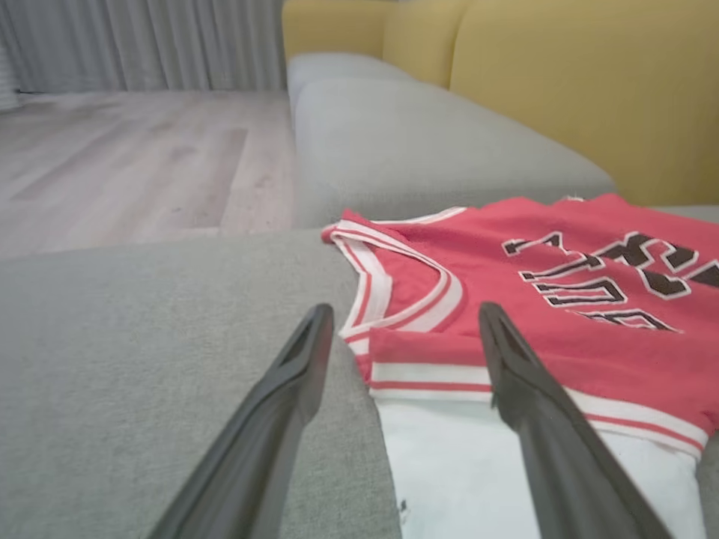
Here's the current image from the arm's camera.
Query: From where this photo was taken, how far away is pixel (304, 280)?
Result: 27.7 centimeters
Query: So which is further, pixel (571, 150) or pixel (648, 447)?
Result: pixel (571, 150)
Query: Who's closer to the camera, pixel (85, 84) or pixel (351, 203)?
Result: pixel (351, 203)
Query: Compare pixel (530, 439) with pixel (490, 70): which one is closer to the camera?
Result: pixel (530, 439)
